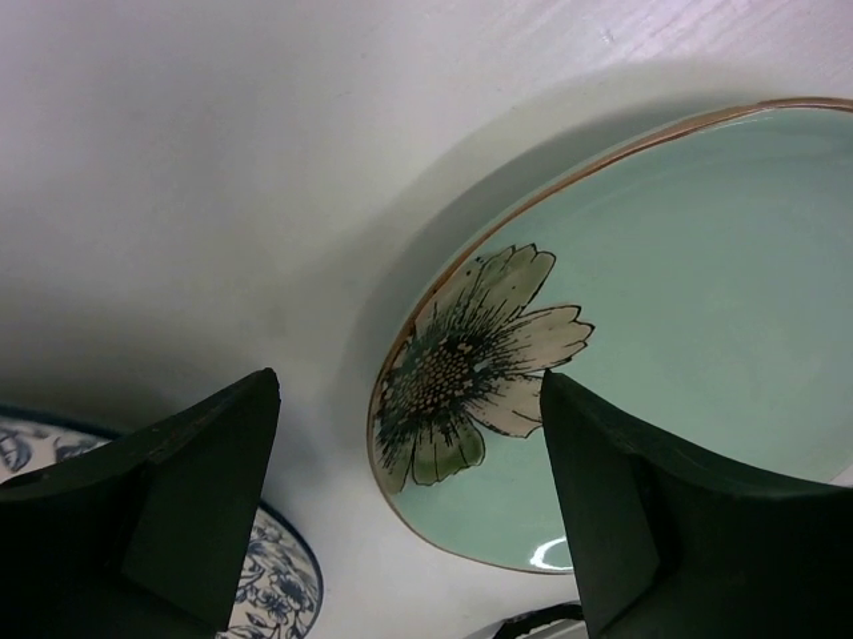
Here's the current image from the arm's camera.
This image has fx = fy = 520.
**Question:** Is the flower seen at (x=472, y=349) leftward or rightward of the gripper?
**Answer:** right

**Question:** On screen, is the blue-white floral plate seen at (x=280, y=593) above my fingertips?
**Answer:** no

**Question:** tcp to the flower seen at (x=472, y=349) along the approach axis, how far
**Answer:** about 1.2cm

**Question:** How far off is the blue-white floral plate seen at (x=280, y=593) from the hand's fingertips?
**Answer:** about 13.3cm

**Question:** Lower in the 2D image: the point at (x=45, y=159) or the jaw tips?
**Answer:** the jaw tips

